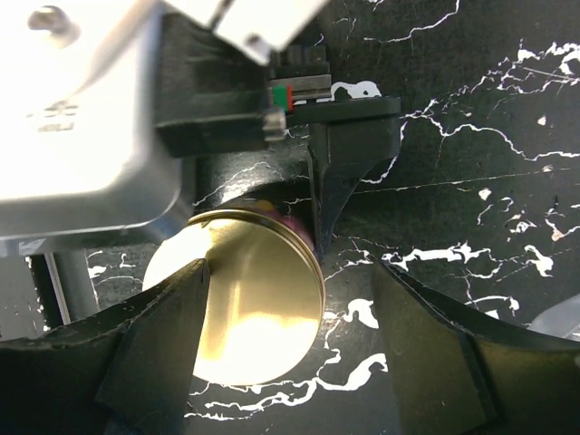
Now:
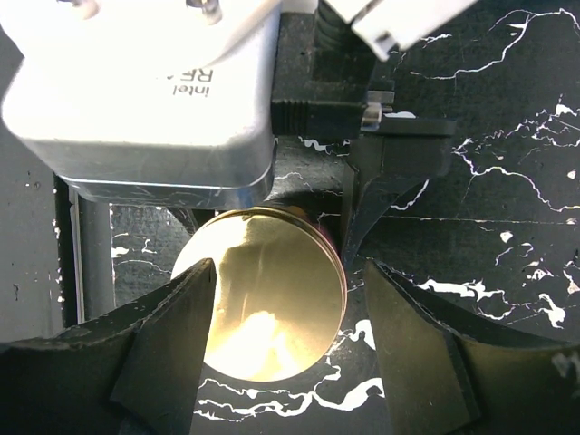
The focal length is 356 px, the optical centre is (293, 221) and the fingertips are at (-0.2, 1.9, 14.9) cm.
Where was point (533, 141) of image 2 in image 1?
[499, 92]
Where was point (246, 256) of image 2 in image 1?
[220, 260]
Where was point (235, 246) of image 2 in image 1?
[207, 251]
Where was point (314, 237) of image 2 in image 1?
[280, 234]
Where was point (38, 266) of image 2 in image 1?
[16, 299]
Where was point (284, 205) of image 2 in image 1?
[252, 200]
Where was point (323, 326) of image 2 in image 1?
[311, 317]
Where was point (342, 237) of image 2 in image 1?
[314, 225]
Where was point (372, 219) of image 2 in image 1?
[340, 204]
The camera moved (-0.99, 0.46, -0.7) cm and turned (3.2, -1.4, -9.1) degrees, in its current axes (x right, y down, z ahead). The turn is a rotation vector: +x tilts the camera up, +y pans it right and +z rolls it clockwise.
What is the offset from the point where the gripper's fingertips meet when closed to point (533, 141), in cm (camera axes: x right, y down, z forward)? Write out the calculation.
Match in image 1: (499, 92)
Lens distortion: small
Without the rotation = (499, 92) rotated by (-3.2, 1.4, 9.1) degrees = (524, 147)
Disparity in x = 524 − 533 = -9 px, too small to triangulate
Estimated depth ≈ 20.1 cm
Right of the camera ≈ 13.7 cm
Down from the camera ≈ -4.6 cm
From the fingertips = (right, down, depth) − fingertips = (13.7, -4.6, 20.1) − (-0.2, 1.9, 14.9) = (13.9, -6.5, 5.2) cm
Is that point where the fingertips would close? no
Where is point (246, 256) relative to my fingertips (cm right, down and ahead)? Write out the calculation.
Match in image 1: (220, 260)
Lens distortion: small
Without the rotation = (220, 260) rotated by (-3.2, 1.4, 9.1) degrees = (222, 269)
Disparity in x = 222 − 246 = -24 px
Pixels from centre = 222 − 293 = -71 px
Depth = (focal length × move right − pixels from centre × move ahead) ÷ disparity = (356 × (-0.99) − (-71) × (-0.7)) ÷ (-24) = (-352.44 − 49.7) ÷ (-24) = -402.14 ÷ (-24) = 16.8 cm
Right of the camera = (x − centre x) × depth ÷ focal length = (246 − 293) × 16.8 ÷ 356 = -2.2 cm
Down from the camera = (y − centre y) × depth ÷ focal length = (256 − 221) × 16.8 ÷ 356 = 1.7 cm
From the fingertips = (right, down, depth) − fingertips = (-2.2, 1.7, 16.8) − (-0.2, 1.9, 14.9) = (-2.0, -0.2, 1.9) cm
Is that point where the fingertips would close? maybe
